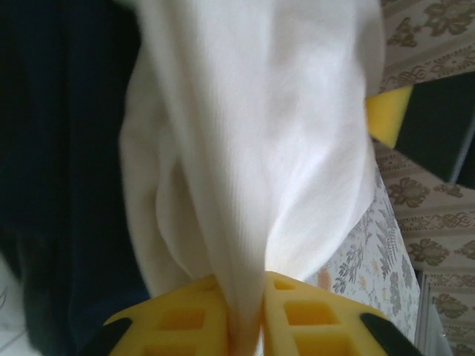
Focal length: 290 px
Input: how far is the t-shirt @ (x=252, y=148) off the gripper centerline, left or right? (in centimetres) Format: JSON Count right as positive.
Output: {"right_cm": 0.2}
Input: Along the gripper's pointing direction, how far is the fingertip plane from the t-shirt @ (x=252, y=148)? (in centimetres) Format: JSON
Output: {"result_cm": 1.0}
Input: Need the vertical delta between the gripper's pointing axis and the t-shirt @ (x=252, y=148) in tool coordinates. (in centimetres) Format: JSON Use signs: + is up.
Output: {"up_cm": 4.3}
